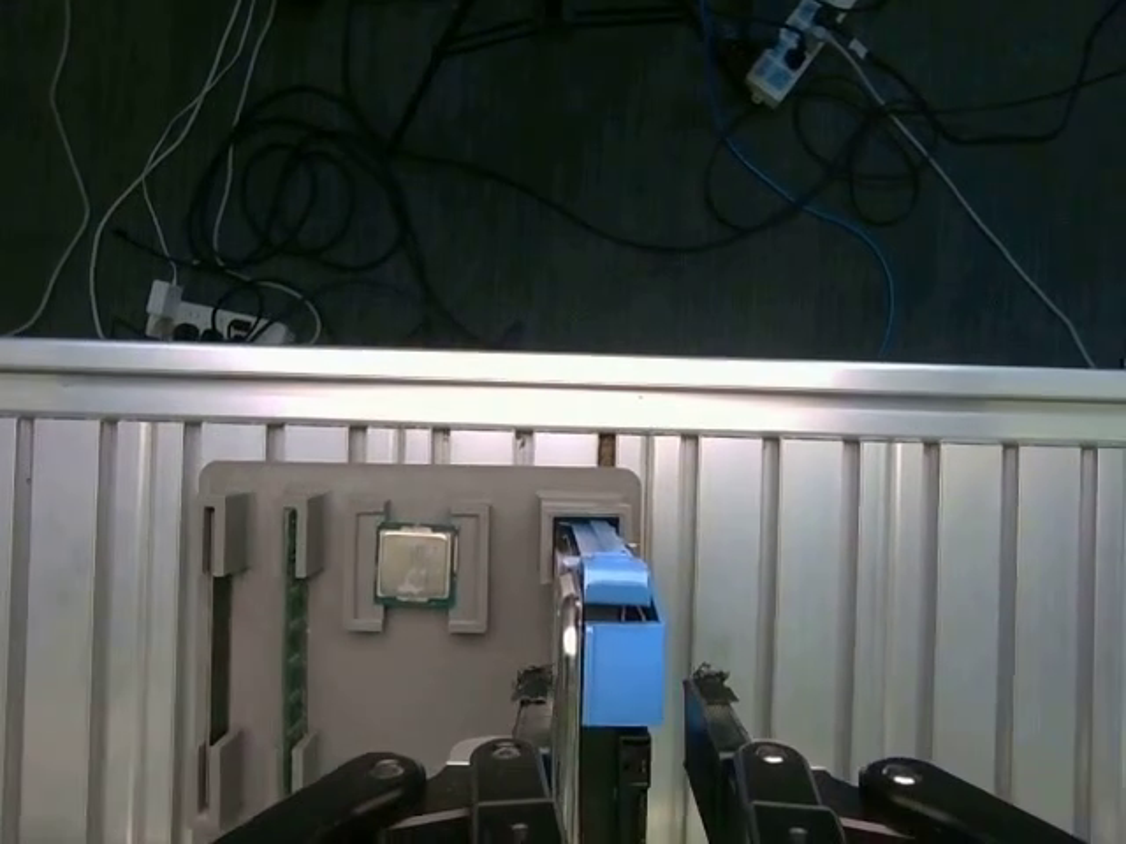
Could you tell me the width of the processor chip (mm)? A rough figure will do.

It's about 35mm across.

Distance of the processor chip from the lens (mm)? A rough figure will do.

Around 312mm.

